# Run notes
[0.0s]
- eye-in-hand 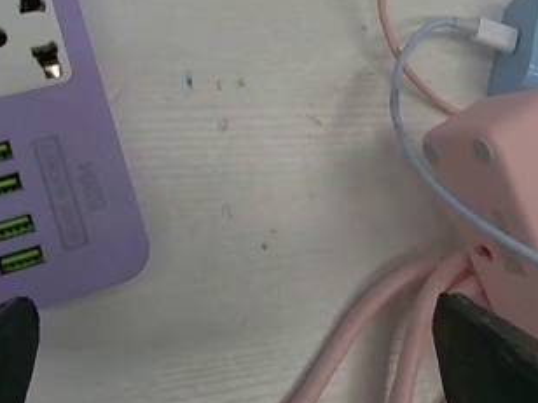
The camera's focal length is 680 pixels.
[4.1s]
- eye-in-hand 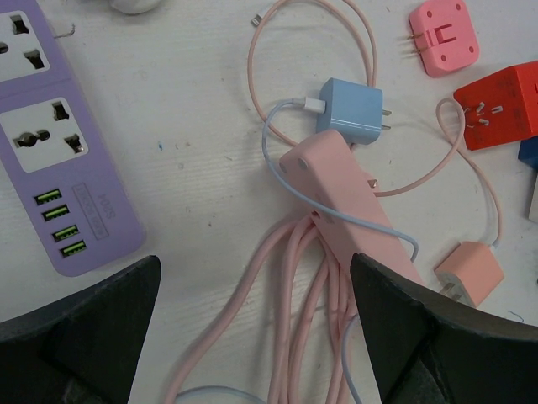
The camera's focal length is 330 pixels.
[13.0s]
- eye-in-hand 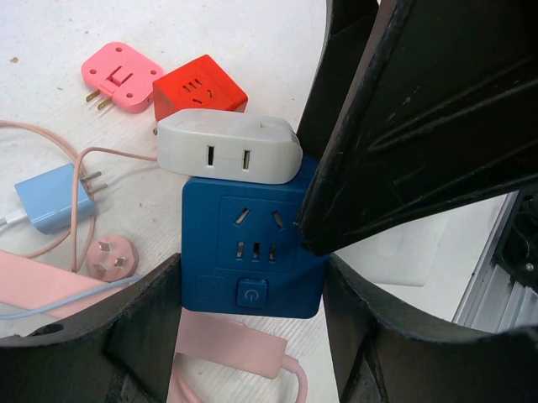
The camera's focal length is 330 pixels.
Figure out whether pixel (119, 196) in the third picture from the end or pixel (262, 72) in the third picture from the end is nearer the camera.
Pixel (119, 196) in the third picture from the end, by the look of it.
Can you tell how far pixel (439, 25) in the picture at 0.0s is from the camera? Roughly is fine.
Roughly 10 inches from the viewpoint.
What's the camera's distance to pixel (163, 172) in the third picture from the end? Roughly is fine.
That's 9 inches.
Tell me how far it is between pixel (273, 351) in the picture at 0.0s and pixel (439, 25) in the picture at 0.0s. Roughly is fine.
Somewhere around 5 inches.
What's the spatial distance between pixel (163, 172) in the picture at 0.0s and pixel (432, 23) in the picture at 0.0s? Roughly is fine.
Around 4 inches.
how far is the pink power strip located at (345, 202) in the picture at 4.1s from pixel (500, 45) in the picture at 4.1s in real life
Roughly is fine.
I get 11 inches.
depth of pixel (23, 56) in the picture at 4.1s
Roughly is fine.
It's 7 inches away.
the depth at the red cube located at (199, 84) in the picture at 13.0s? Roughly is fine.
It's 11 inches away.
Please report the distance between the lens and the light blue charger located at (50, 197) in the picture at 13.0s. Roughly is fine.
Its depth is about 10 inches.
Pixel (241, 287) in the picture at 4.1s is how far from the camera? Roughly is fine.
Somewhere near 9 inches.
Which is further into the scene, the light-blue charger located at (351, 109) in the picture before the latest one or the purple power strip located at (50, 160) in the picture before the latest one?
It would be the light-blue charger.
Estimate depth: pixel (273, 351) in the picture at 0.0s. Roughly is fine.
The camera is 10 inches from pixel (273, 351) in the picture at 0.0s.
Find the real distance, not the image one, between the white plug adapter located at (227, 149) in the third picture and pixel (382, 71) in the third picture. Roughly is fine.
It comes to 2 inches.
